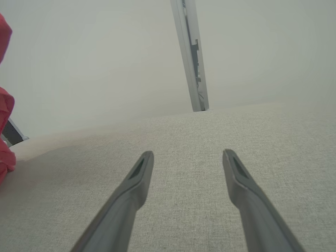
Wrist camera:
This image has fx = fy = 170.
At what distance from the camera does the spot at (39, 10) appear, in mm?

662

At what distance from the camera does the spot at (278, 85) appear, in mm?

600

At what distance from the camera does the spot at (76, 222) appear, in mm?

209

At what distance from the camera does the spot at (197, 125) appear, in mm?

347

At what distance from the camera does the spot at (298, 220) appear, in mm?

137

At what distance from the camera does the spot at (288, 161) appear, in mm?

199

